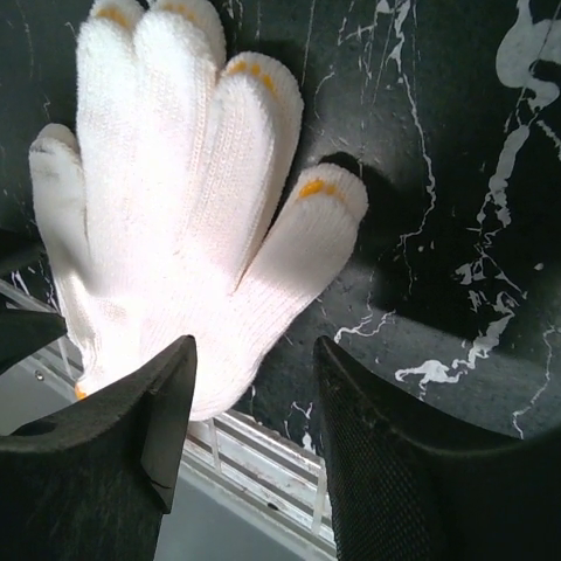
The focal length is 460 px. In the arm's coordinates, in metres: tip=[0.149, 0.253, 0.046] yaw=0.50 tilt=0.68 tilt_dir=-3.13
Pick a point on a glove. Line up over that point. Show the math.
Glove: at (181, 234)
Going straight down, the gripper lands at: (286, 317)
Gap right in the picture ≈ -0.047 m
Gap up in the picture ≈ 0.020 m
Picture right, in the arm's axes = (cos(yaw), sin(yaw)) = (cos(0.50), sin(0.50)) = (0.878, 0.479)
Picture up, in the arm's axes = (-sin(yaw), cos(yaw)) = (-0.479, 0.878)
Move = gap right × picture right + gap up × picture up = -0.047 × (0.878, 0.479) + 0.020 × (-0.479, 0.878) = (-0.051, -0.005) m
New position = tip + move = (0.149, 0.253) + (-0.051, -0.005) = (0.098, 0.248) m
Length of the move = √((-0.051)² + (-0.005)²) = 0.051 m
Lined up before moving (within 0.02 m)? 0.051 ≥ 0.02, so no
